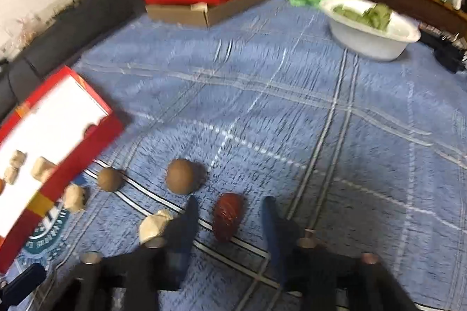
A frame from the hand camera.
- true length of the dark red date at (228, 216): 3.3 centimetres
